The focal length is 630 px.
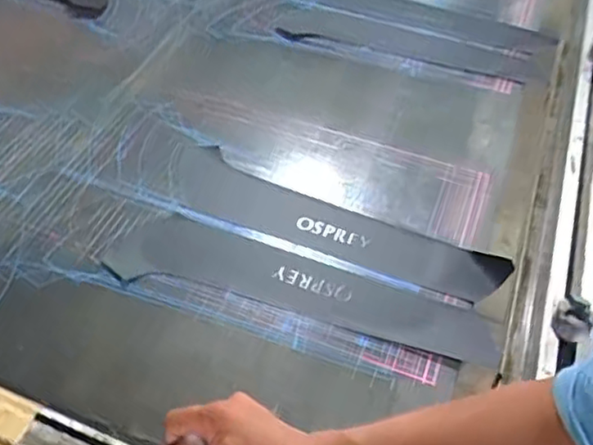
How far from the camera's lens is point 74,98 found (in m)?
0.882

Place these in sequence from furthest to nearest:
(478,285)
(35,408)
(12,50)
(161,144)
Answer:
(12,50), (161,144), (478,285), (35,408)

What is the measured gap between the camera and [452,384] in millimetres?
645

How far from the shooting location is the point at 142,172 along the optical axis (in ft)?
2.665

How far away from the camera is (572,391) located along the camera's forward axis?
0.384 m

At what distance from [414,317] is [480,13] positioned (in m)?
0.649

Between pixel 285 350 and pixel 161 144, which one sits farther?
pixel 161 144

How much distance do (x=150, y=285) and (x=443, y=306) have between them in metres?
0.329

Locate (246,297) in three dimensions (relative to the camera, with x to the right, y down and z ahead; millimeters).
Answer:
(-55, 83, 694)

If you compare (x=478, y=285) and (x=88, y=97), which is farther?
(x=88, y=97)

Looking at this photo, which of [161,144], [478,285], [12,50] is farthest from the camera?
[12,50]

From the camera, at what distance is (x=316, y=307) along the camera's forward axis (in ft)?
2.264

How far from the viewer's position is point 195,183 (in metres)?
0.799

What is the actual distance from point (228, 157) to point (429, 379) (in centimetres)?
38.4

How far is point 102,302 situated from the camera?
0.685 m

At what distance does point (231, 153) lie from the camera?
0.832m

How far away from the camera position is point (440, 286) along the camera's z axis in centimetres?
71.8

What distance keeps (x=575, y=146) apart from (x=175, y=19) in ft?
2.147

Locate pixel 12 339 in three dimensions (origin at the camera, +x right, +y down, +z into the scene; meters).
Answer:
(-0.304, 0.126, 0.670)

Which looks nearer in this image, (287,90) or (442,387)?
(442,387)

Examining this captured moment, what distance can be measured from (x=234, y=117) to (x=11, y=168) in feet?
0.986

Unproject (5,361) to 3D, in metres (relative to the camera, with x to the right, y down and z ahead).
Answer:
(-0.308, 0.148, 0.663)

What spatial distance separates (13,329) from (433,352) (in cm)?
44.8
